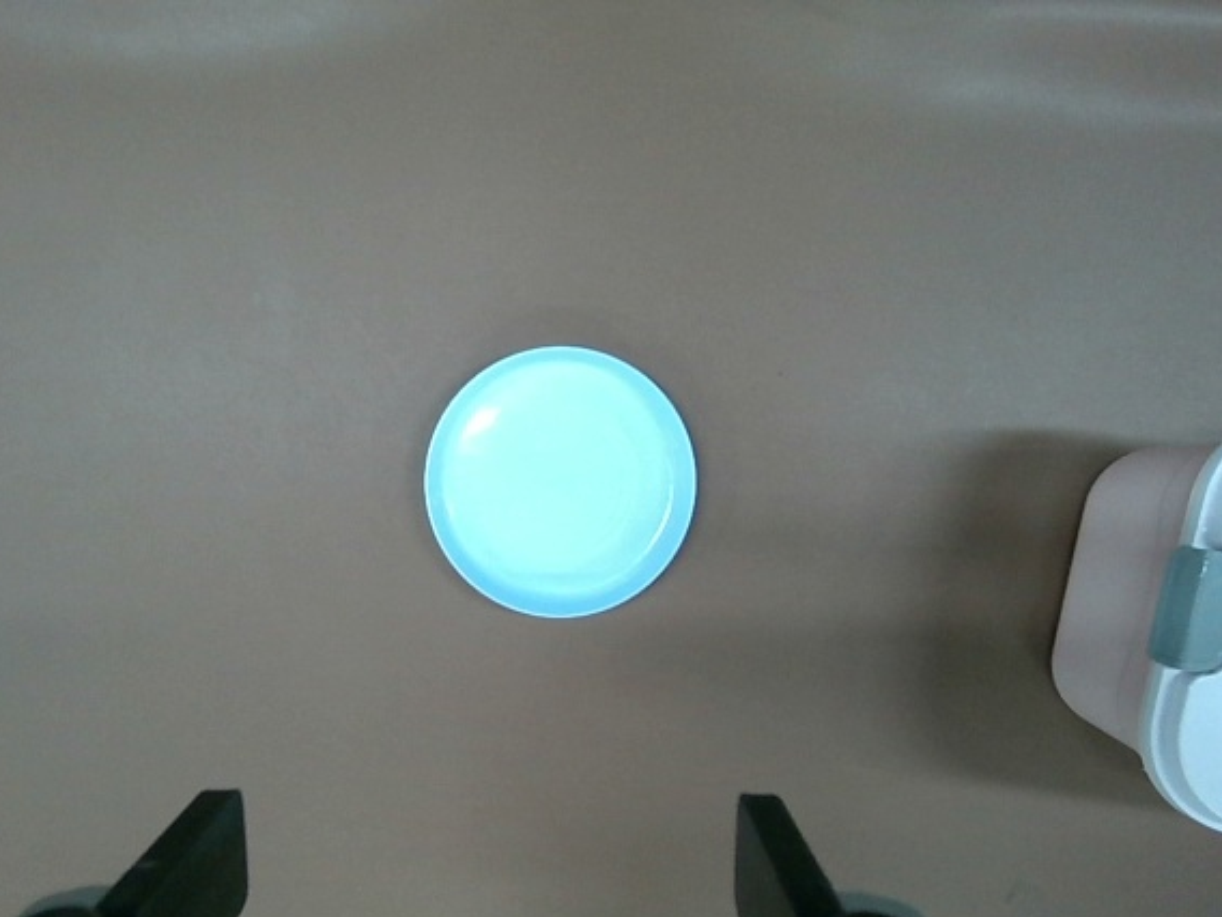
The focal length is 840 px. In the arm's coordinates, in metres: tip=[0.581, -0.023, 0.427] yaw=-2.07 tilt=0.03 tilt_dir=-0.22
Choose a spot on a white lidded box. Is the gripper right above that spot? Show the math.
White lidded box: pixel (1160, 646)
Going straight down, the gripper lands at: (534, 579)
Error right in the image ≈ 0.339 m
Error up in the image ≈ -0.024 m
Image right, in the arm's axes = (cos(yaw), sin(yaw)) = (cos(-2.07), sin(-2.07)) = (-0.479, -0.878)
Image up, in the arm's axes = (-sin(yaw), cos(yaw)) = (0.878, -0.479)
Move = error right * image right + error up * image up = 0.339 * (-0.479, -0.878) + (-0.024) * (0.878, -0.479) = (-0.183, -0.286) m
New position = tip + move = (0.581, -0.023) + (-0.183, -0.286) = (0.398, -0.309) m
Distance to move = sqrt((-0.183)^2 + (-0.286)^2) = 0.340 m
Lined up (within 0.02 m)? 0.340 >= 0.02, so no
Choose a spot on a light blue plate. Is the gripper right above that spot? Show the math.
Light blue plate: pixel (562, 481)
Going straight down, the gripper lands at: (534, 579)
Error right in the image ≈ 0.020 m
Error up in the image ≈ 0.069 m
Image right, in the arm's axes = (cos(yaw), sin(yaw)) = (cos(-2.07), sin(-2.07)) = (-0.479, -0.878)
Image up, in the arm's axes = (-sin(yaw), cos(yaw)) = (0.878, -0.479)
Move = error right * image right + error up * image up = 0.020 * (-0.479, -0.878) + 0.069 * (0.878, -0.479) = (0.051, -0.051) m
New position = tip + move = (0.581, -0.023) + (0.051, -0.051) = (0.632, -0.074) m
Distance to move = sqrt(0.051^2 + (-0.051)^2) = 0.072 m
Lined up (within 0.02 m)? 0.072 >= 0.02, so no
